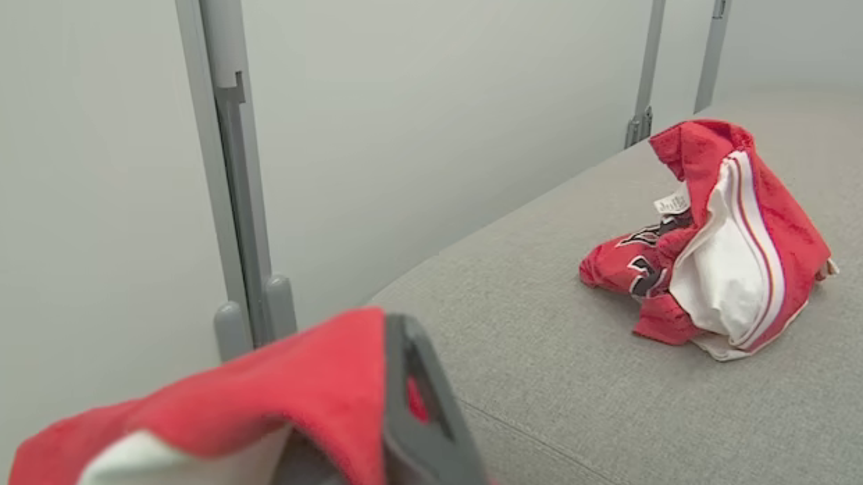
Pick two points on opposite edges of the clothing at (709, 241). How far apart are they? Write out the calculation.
Physical span ≈ 14.1 cm
Opposite edges: (640, 312), (773, 176)
Span in pixels = √((773 − 640)² + (312 − 176)²) = 190 px
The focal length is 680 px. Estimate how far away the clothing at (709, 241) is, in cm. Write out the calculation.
Depth = focal length × physical span ÷ span in pixels = 680 × 14.1 ÷ 190 = 50.5 cm
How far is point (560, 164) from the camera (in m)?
1.377
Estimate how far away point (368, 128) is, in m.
0.906
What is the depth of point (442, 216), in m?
1.114
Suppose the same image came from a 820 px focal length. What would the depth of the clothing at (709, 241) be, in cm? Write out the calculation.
Depth = focal length × physical span ÷ span in pixels = 820 × 14.1 ÷ 190 = 60.9 cm
